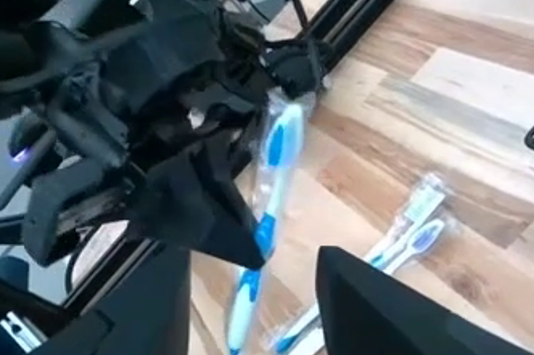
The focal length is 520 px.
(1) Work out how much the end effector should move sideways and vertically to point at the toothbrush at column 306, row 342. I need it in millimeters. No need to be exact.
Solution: right: 70mm, then down: 215mm
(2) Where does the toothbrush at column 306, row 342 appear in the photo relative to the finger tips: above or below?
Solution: below
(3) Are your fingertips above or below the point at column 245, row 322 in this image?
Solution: above
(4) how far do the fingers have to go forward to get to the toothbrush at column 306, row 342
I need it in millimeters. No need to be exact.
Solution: approx. 249mm
